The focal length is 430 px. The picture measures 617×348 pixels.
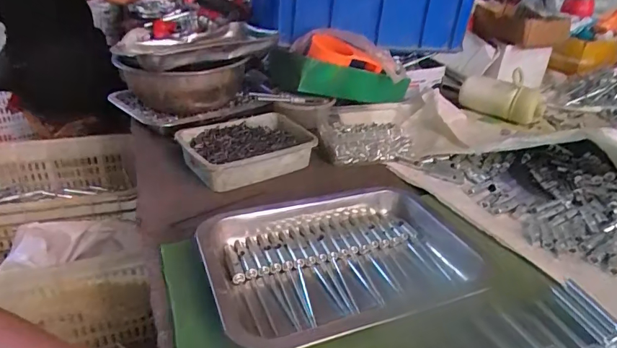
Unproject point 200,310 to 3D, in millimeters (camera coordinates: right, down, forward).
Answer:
(-104, 131, 419)

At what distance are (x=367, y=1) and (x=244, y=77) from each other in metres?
0.27

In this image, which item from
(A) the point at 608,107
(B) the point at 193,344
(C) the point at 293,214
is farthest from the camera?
(A) the point at 608,107

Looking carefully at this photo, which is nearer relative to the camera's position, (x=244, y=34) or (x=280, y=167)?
(x=280, y=167)

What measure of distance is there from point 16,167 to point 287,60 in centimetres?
104.3

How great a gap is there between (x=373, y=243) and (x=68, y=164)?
1.27m

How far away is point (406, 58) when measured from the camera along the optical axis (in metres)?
0.90

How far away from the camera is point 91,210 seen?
1.12 meters

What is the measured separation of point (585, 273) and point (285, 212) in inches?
13.04

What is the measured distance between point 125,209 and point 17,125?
113.1 centimetres

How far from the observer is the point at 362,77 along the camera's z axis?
772 millimetres

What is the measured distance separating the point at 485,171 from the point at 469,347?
35.9cm

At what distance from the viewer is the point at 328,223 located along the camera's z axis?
507mm

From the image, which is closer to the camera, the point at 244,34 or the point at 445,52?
the point at 244,34

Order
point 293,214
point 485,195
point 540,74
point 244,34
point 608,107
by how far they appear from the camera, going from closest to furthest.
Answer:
point 293,214 < point 485,195 < point 244,34 < point 608,107 < point 540,74

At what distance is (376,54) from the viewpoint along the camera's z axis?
0.73 meters

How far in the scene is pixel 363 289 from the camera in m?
0.46

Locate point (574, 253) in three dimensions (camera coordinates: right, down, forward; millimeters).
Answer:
(301, 89, 491)

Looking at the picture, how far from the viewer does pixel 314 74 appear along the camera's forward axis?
0.74m

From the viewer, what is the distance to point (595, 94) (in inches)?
37.36

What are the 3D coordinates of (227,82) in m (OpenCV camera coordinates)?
(-0.135, -0.152, 0.723)

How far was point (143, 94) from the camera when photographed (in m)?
0.74

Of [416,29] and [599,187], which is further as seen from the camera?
[416,29]
